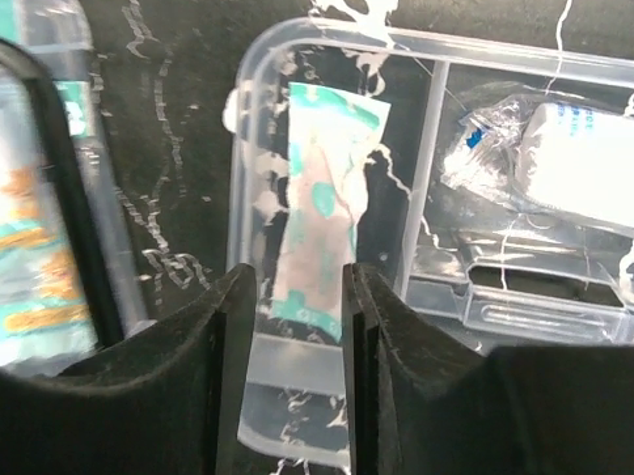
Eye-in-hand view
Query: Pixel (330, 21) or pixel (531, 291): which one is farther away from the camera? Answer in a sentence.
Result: In terms of distance to the camera, between pixel (330, 21) and pixel (531, 291) the larger belongs to pixel (531, 291).
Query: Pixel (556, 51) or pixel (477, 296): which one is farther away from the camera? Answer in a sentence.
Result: In terms of distance to the camera, between pixel (556, 51) and pixel (477, 296) the larger belongs to pixel (477, 296).
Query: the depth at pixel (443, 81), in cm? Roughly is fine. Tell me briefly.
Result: The distance between the lens and pixel (443, 81) is 16 cm.
